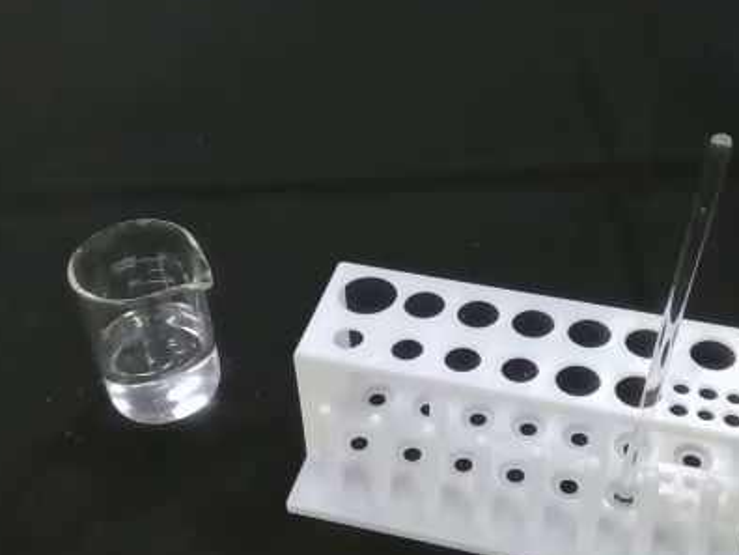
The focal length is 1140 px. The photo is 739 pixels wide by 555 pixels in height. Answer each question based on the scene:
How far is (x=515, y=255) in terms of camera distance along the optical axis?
74.3cm

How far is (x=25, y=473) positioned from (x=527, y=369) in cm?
28.1

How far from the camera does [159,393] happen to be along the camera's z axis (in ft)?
2.104

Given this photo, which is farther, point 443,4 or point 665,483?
point 443,4

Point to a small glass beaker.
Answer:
[148, 322]

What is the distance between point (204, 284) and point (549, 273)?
23.4cm

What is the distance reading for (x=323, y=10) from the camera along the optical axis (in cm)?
98.9

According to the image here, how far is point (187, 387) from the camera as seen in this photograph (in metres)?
0.648

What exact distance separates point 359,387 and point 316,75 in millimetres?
399

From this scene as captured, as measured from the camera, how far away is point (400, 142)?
0.841m

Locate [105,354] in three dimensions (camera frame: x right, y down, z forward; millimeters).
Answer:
(-141, 41, 624)

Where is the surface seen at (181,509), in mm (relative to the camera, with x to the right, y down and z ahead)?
(-98, 122, 614)

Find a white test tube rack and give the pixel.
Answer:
(534,428)

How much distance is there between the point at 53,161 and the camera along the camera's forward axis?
84.8 centimetres

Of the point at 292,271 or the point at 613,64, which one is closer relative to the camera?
the point at 292,271

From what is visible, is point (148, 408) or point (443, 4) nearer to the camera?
point (148, 408)

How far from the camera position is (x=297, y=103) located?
88.5 centimetres

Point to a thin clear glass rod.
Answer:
(683, 283)

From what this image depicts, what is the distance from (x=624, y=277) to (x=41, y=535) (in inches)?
14.70

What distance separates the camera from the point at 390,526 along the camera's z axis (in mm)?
591
